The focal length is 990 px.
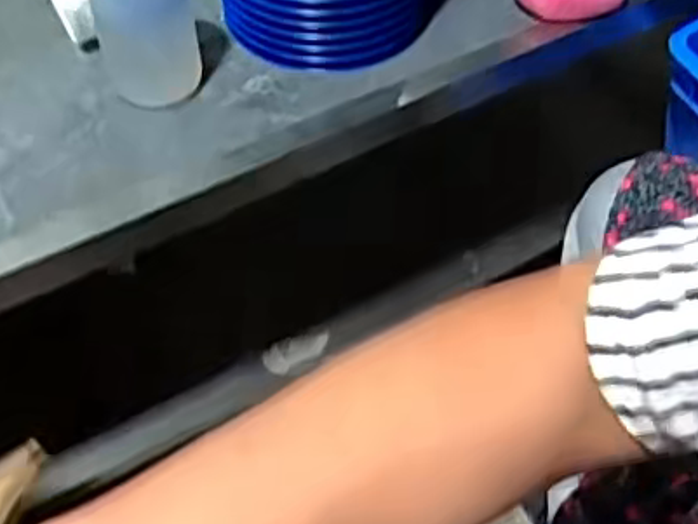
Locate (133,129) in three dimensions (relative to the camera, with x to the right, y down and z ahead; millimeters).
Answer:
(-160, -99, 750)

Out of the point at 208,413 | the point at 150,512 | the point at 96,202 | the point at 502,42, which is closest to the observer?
the point at 150,512

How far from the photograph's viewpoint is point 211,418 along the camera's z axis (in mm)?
974

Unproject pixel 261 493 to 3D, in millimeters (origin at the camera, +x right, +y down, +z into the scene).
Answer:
(-26, 69, 302)

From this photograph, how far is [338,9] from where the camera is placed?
0.827 metres

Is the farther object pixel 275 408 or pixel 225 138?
pixel 225 138

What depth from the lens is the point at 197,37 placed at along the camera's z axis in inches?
30.89

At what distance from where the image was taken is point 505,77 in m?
0.797

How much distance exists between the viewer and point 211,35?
80.5 cm

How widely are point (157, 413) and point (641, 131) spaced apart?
0.560 meters

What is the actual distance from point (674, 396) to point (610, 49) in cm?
58.7

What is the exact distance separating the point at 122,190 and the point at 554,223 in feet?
1.728

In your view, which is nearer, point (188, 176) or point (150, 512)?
point (150, 512)

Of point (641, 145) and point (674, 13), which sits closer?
point (674, 13)

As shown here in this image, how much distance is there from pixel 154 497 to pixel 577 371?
0.477 ft

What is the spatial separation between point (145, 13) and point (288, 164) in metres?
0.150

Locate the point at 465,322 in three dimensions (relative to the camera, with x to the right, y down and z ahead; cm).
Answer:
(4.1, 2.2, 35.0)

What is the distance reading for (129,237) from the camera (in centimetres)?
71.4

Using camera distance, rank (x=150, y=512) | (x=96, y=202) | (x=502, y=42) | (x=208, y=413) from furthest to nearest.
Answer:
(x=208, y=413), (x=502, y=42), (x=96, y=202), (x=150, y=512)

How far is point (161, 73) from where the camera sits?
76.3cm

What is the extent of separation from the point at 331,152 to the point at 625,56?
30.5cm

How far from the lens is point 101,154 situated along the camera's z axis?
0.731 meters

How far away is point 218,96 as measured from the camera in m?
0.776
